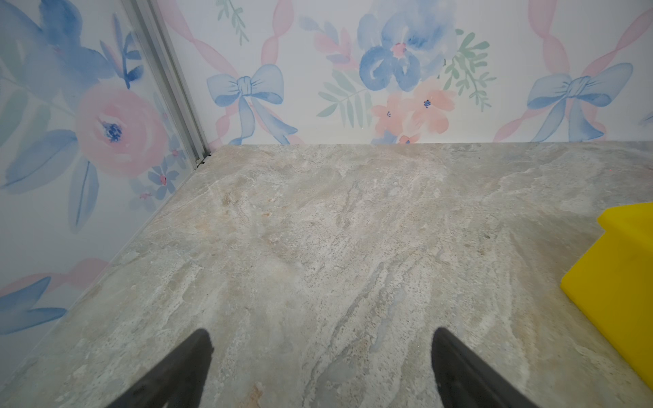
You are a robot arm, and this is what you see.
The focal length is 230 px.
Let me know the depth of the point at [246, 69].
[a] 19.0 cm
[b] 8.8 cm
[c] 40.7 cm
c
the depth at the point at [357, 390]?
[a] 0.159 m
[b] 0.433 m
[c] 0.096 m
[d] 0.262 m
a
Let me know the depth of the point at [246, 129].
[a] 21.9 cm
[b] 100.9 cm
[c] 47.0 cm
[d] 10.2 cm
c
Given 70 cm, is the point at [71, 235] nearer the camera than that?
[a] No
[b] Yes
b
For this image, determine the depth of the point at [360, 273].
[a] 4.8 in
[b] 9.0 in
b
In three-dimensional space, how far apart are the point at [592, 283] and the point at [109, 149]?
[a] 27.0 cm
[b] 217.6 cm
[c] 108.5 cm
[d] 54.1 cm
d
